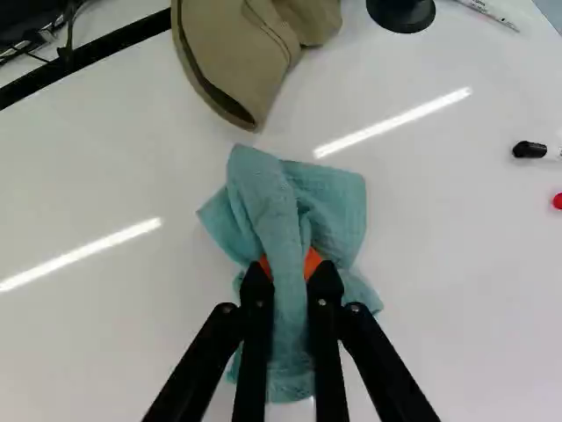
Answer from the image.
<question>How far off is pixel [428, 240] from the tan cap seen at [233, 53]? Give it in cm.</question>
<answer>28.4</answer>
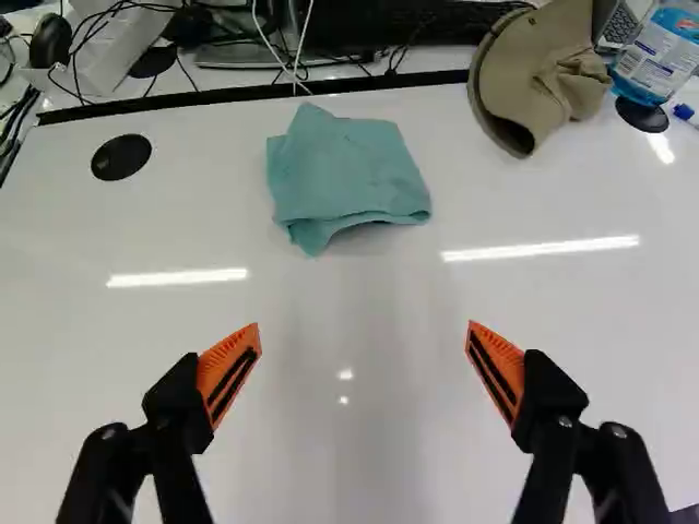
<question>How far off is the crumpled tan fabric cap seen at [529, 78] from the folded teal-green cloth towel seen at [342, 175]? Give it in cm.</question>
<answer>36.4</answer>
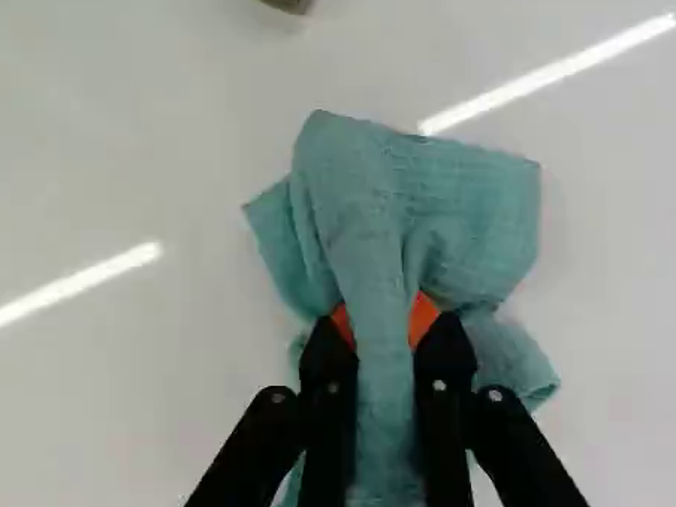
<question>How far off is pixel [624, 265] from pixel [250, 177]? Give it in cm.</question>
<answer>23.9</answer>
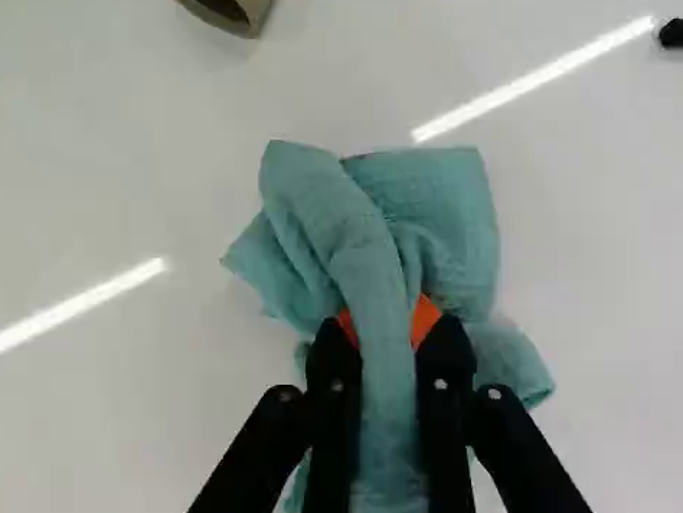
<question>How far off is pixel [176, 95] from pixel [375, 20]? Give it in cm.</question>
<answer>15.1</answer>
